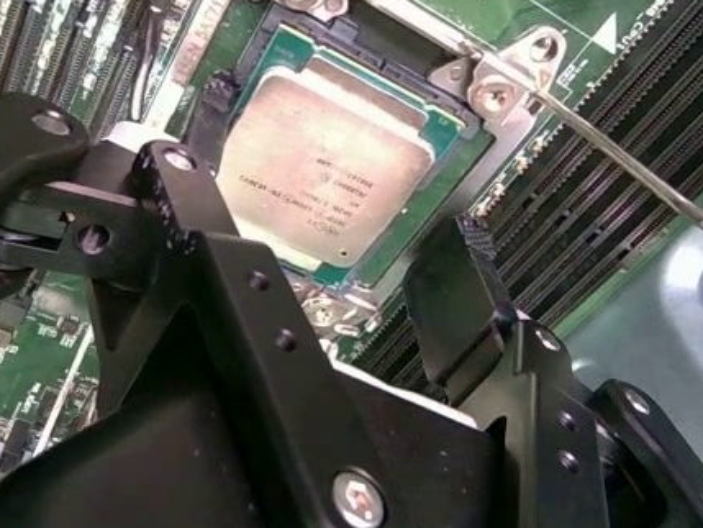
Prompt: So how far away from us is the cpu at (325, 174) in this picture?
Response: That's 14.2 centimeters.

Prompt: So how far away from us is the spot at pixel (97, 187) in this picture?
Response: That's 9.8 centimeters.

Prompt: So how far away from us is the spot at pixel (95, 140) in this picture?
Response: That's 13.9 centimeters.

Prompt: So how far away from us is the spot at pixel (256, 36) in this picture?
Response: That's 12.7 centimeters.

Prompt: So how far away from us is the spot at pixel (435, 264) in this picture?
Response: That's 15.0 centimeters.

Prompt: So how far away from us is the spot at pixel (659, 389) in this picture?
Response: That's 16.1 centimeters.

